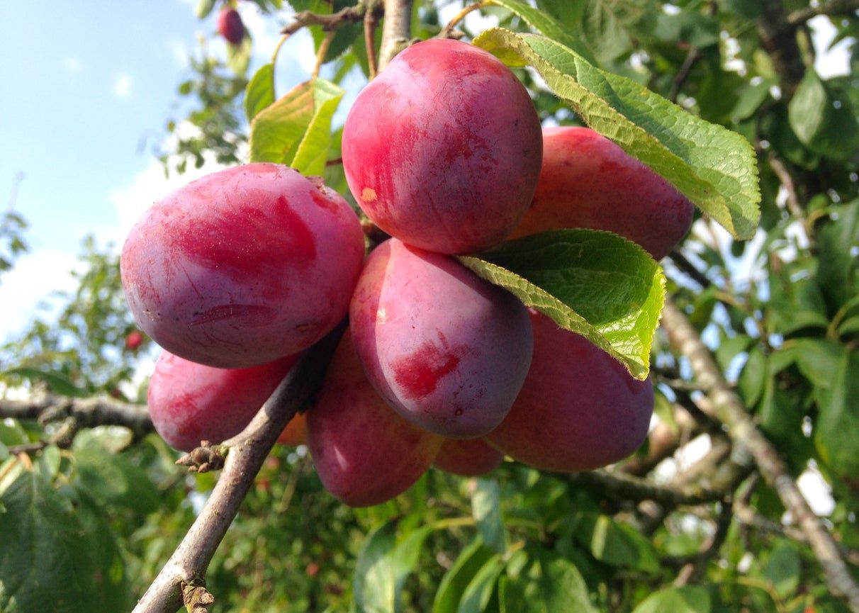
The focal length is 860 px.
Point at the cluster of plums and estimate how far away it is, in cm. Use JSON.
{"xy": [405, 293], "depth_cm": 18.5}
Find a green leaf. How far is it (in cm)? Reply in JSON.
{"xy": [647, 129], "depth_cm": 17.6}
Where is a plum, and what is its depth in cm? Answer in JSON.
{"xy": [242, 266], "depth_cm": 18.1}
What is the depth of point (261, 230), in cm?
18.4
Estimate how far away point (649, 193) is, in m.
0.206
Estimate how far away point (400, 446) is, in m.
0.216
